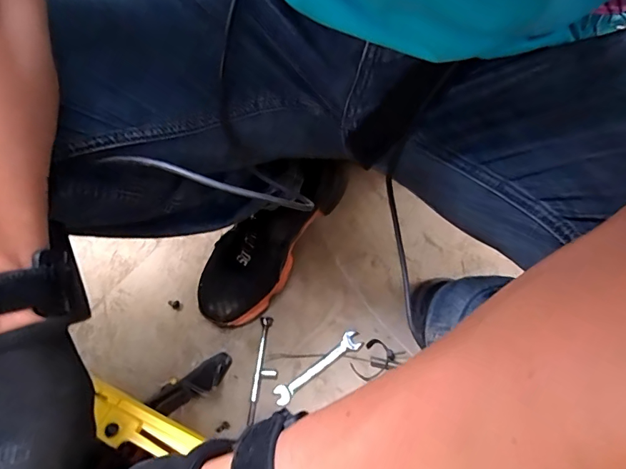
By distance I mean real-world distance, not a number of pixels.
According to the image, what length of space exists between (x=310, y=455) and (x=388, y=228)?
51.2 centimetres

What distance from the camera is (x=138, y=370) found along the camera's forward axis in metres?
0.548

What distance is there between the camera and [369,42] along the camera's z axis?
298mm

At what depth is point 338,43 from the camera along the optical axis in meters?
0.324

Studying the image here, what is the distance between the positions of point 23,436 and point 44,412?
13mm

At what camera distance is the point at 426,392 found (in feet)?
0.471

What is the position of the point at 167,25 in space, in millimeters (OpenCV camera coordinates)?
(-105, -151, 314)

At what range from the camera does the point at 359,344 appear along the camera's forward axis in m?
0.571

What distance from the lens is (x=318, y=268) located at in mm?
621

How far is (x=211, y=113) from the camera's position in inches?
13.48

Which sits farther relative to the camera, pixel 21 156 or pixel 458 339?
pixel 21 156

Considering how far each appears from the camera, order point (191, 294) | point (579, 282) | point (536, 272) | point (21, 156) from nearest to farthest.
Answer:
point (579, 282), point (536, 272), point (21, 156), point (191, 294)

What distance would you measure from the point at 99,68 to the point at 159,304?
1.209 feet

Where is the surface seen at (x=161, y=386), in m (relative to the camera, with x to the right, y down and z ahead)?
(-0.189, 0.189, 0.541)

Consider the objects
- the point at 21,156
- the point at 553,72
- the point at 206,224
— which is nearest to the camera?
the point at 21,156

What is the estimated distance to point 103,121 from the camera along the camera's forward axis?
29.9 cm

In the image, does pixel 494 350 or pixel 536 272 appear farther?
pixel 536 272

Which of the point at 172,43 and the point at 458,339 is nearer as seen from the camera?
the point at 458,339

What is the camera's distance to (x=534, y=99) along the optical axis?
0.901ft

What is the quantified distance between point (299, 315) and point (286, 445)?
0.421 m

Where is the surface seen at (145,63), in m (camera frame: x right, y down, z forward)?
(-0.120, -0.122, 0.310)

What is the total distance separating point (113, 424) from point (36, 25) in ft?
0.839

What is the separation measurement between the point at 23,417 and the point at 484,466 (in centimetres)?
21.5
